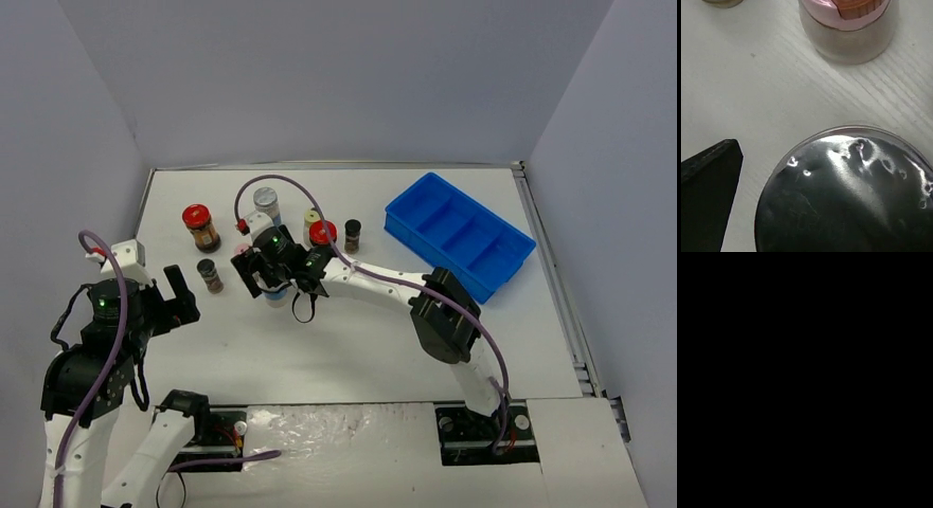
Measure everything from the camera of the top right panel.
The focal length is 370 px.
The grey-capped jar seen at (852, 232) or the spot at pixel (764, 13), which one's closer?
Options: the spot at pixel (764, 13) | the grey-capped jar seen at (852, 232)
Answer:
the grey-capped jar seen at (852, 232)
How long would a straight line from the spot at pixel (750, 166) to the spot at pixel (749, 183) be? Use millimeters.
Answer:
11 mm
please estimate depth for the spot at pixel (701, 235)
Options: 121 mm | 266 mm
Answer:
121 mm
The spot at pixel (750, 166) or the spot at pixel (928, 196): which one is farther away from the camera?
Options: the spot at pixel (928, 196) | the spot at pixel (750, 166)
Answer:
the spot at pixel (750, 166)
